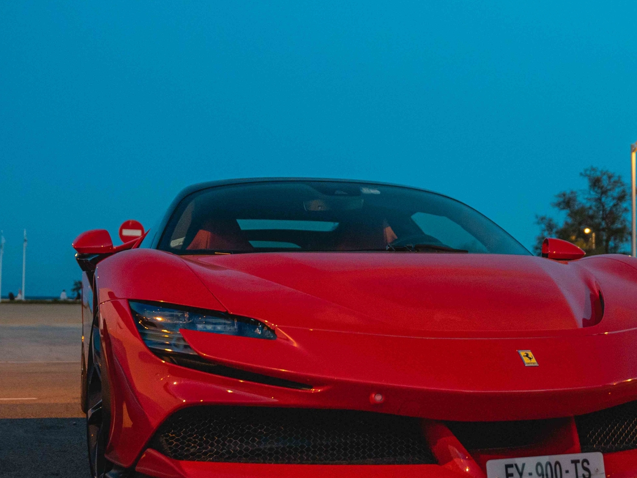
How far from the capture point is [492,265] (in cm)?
408

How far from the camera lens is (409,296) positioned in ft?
11.8

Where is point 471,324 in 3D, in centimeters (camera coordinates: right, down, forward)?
(49, 27, 343)

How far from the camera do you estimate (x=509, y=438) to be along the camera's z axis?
10.8ft

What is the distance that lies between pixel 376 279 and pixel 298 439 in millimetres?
748

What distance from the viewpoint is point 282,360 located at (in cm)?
326

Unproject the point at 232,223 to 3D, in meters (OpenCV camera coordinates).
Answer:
(-0.36, -0.07, 4.67)

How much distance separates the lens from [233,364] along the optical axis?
129 inches

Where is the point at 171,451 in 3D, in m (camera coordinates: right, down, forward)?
(-0.43, 0.63, 3.27)

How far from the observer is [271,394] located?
3.20 metres

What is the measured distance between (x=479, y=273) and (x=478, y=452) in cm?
87

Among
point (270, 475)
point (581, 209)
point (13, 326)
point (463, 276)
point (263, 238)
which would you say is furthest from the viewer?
point (581, 209)

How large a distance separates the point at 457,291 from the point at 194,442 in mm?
1022

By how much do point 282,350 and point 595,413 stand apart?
1.01 meters

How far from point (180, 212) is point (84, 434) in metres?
2.01

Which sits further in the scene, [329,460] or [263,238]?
[263,238]

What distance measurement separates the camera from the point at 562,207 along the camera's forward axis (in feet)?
156

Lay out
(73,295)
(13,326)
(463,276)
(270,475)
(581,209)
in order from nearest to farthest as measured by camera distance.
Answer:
(270,475)
(463,276)
(73,295)
(13,326)
(581,209)

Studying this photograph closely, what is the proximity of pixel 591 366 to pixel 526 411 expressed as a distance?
0.29 metres

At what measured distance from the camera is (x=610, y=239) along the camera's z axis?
4529 cm

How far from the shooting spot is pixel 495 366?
3257 millimetres

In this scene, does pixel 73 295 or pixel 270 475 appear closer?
pixel 270 475
